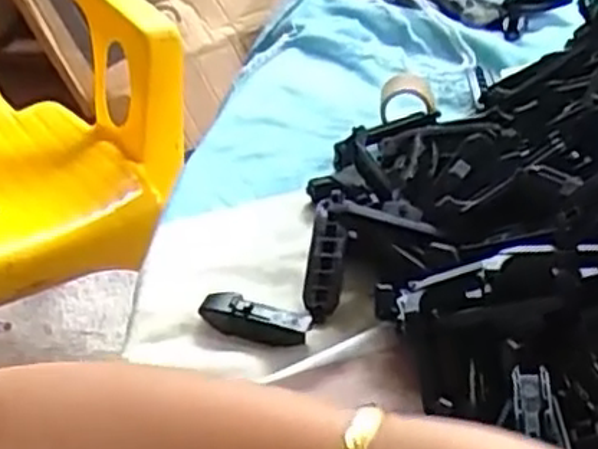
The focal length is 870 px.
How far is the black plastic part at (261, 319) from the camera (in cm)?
40.4
